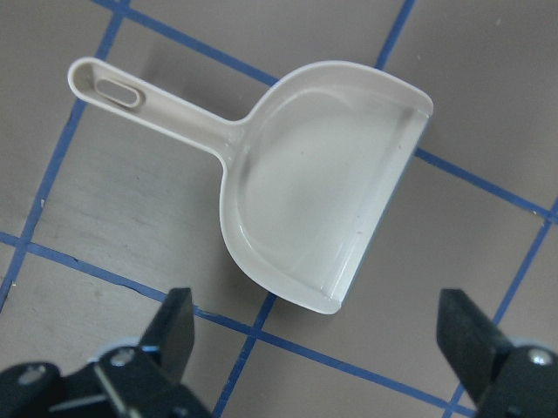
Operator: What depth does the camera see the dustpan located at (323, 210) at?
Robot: Close to 0.387 meters.
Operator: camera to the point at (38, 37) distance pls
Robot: Estimated at 0.364 meters.
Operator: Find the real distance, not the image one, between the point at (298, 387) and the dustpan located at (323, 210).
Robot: Roughly 0.176 meters in a straight line.
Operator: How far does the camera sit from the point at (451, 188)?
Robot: 0.395 meters from the camera.
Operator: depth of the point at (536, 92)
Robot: Roughly 0.395 meters.
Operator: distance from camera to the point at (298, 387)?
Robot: Depth: 0.399 meters.
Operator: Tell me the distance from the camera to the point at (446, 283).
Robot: Roughly 0.400 meters.
